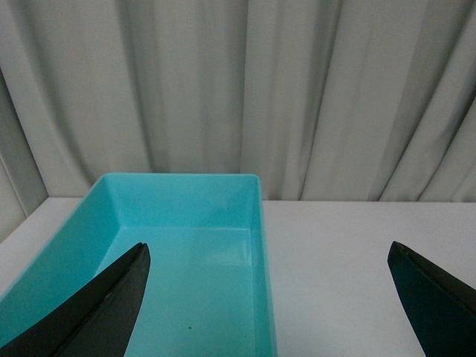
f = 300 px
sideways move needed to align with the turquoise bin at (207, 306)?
1.8 in left.
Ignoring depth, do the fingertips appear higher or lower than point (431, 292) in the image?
Higher.
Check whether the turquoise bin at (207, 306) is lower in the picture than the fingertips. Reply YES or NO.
YES.
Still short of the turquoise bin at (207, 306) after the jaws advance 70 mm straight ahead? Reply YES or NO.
YES.
